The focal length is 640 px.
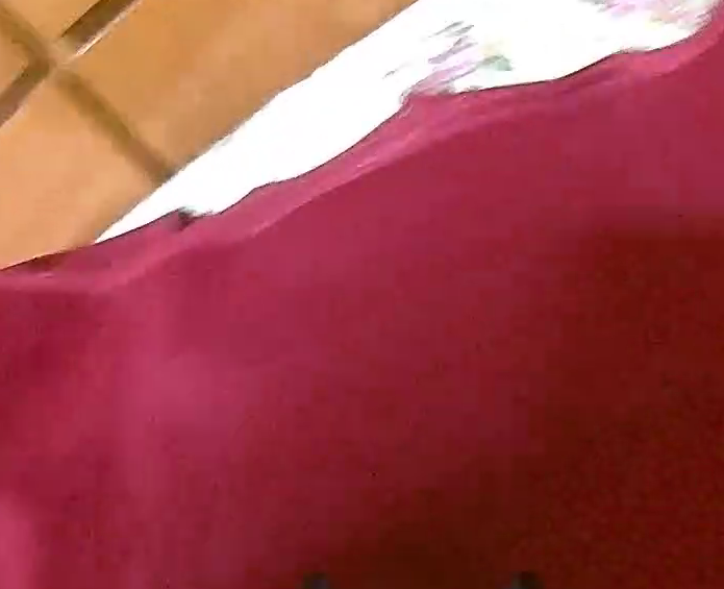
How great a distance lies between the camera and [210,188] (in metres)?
0.381

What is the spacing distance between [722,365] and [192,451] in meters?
0.163

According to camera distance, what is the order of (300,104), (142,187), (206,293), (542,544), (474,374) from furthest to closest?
1. (142,187)
2. (300,104)
3. (206,293)
4. (474,374)
5. (542,544)

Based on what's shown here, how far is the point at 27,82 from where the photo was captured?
0.434 meters

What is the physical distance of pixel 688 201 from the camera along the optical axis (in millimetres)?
181

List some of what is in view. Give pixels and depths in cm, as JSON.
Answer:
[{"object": "dark red garment", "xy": [465, 385], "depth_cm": 17.7}]

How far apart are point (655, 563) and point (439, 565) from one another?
5.3 cm

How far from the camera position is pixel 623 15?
28.1 centimetres

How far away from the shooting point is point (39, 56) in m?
0.425

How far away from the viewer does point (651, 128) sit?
209 mm

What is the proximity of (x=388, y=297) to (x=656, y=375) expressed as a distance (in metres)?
0.091

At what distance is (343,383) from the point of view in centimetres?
19.6

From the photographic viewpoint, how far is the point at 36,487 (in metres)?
0.213

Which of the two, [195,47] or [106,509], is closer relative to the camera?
[106,509]

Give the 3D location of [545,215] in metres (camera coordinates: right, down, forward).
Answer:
(0.059, -0.027, 0.205)

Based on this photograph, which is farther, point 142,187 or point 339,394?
point 142,187

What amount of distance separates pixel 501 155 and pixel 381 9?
288 millimetres

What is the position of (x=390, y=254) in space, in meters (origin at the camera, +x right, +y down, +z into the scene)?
(0.010, -0.014, 0.224)
